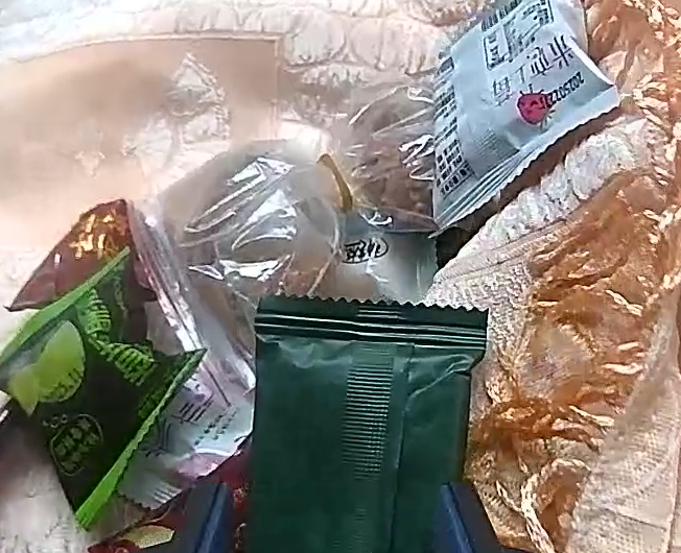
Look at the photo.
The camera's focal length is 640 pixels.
How much further away from here is the surface at (72, 283) than the surface at (644, 431)? Give it in centimeters. Leave out the unit. -> 10.4
How much further away from here is the surface at (68, 393) than the surface at (347, 379)? Give it in centimeters. Leave out the unit. -> 2.4
How much further away from here is the surface at (16, 539) than the surface at (329, 410)? Give it in centimeters. Leave out the unit. -> 3.6
Give the depth of the surface at (211, 53) relative to the camera. Give it in centimeters. Leave out the unit. -> 27.2
how far between the surface at (644, 431) and the surface at (347, 379)
Give it in centimeters. Leave out the unit. -> 6.7
